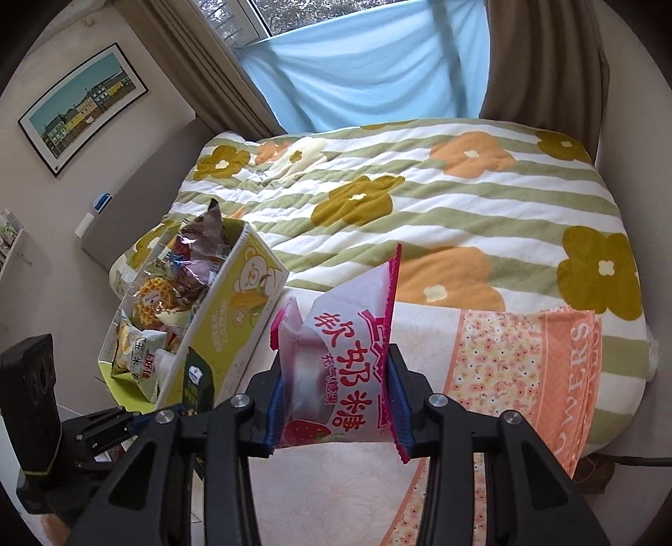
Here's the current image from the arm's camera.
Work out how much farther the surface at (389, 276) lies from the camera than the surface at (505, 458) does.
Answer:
7.7 cm.
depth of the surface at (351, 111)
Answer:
111.4 cm.
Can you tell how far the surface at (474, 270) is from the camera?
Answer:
46.3 cm.
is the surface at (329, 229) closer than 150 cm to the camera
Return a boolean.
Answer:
True
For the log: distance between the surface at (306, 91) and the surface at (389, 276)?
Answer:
142.2 cm.
